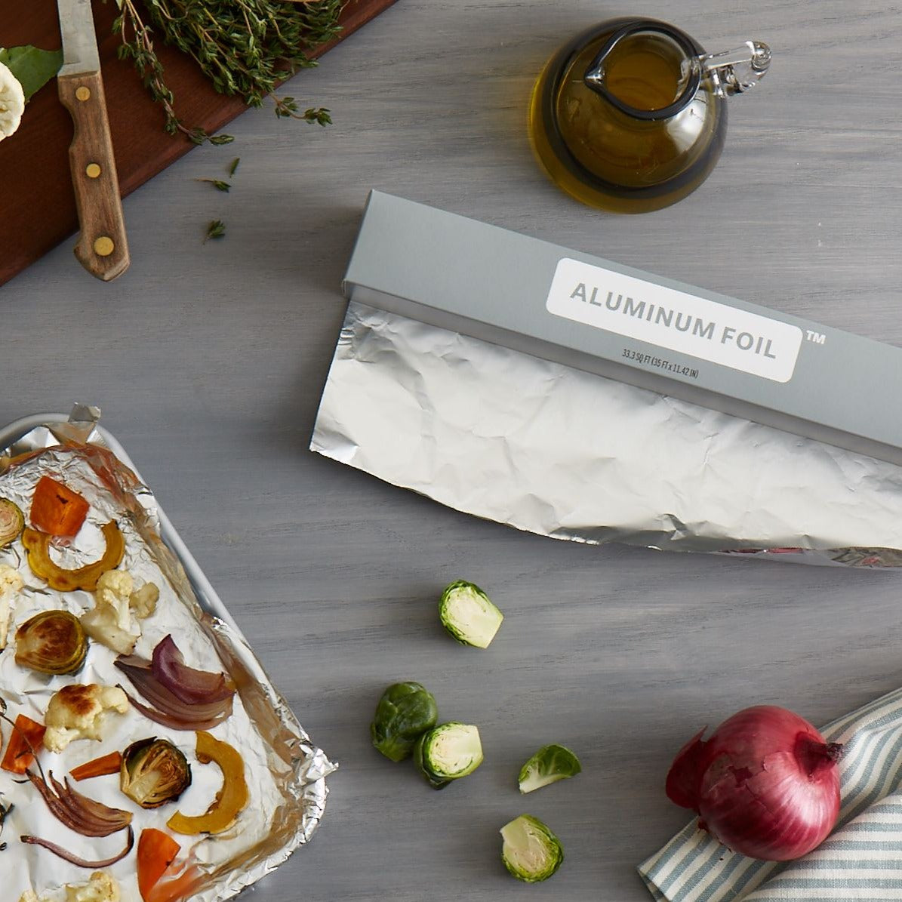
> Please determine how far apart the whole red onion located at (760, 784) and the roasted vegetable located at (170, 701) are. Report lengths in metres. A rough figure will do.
Close to 0.30 metres.
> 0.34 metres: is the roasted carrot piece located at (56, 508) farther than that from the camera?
Yes
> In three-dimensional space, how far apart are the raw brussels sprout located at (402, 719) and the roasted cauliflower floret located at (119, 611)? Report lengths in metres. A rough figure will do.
The distance is about 0.15 metres.
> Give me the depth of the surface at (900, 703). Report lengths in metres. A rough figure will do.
The surface at (900, 703) sits about 0.72 metres away.
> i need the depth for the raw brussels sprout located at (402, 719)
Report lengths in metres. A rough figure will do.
Roughly 0.70 metres from the viewpoint.
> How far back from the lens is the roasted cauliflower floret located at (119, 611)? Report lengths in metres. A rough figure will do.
Looks like 0.68 metres.
